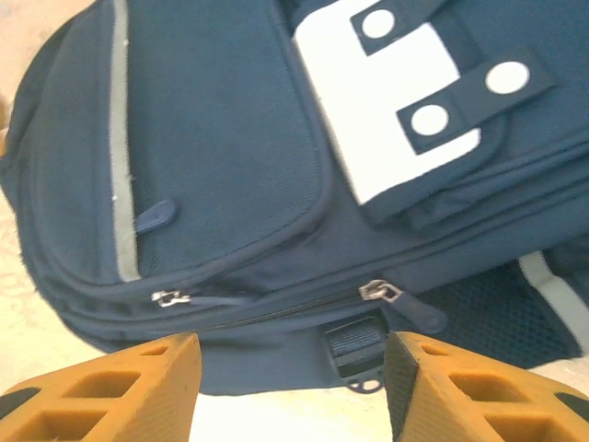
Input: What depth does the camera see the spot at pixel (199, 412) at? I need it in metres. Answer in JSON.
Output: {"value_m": 0.240}
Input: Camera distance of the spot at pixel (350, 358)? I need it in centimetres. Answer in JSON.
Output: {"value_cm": 16.6}
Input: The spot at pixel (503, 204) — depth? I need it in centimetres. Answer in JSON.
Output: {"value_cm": 14.3}
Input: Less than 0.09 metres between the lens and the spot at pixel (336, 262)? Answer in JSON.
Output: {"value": false}
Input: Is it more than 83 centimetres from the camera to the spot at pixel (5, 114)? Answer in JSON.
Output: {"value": false}
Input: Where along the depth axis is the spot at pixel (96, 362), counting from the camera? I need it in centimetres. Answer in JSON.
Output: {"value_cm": 7.3}
